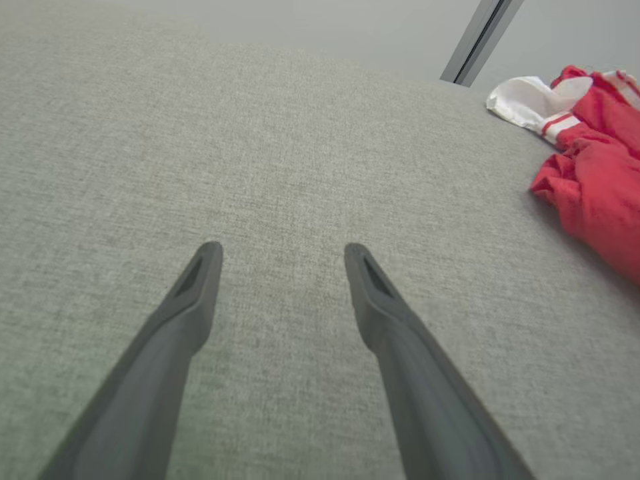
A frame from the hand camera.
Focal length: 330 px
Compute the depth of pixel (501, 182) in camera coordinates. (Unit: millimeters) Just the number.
210

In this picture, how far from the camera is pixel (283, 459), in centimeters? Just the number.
9.2

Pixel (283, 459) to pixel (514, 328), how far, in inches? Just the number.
4.1

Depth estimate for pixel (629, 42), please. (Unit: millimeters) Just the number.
573

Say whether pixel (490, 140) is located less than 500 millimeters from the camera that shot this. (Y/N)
Y

